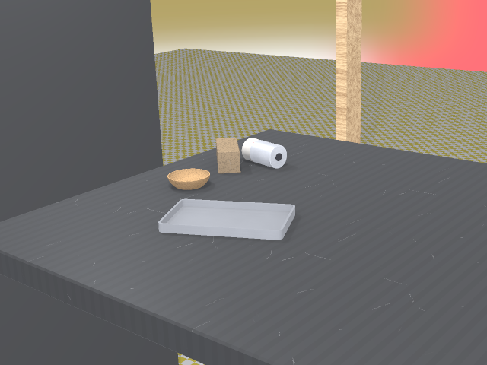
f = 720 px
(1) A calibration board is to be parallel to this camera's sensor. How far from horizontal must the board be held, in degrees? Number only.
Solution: 72
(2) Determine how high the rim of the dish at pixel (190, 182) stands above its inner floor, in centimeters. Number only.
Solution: 1.1
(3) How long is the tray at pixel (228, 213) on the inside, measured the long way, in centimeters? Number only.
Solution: 13.6
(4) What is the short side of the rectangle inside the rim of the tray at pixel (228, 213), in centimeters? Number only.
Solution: 7.7
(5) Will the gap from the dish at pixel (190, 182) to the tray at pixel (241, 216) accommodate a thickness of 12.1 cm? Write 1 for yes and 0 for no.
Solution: 0
